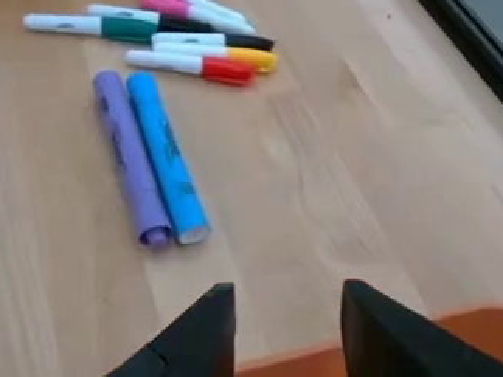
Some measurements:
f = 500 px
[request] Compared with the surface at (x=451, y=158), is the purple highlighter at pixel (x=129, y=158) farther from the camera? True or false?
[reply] false
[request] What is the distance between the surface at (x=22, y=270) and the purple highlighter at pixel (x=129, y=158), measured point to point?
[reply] 8 cm
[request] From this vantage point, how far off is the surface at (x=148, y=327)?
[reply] 24 cm
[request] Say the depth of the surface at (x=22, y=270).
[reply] 24 cm
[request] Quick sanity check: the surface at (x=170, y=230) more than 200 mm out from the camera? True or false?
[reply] true
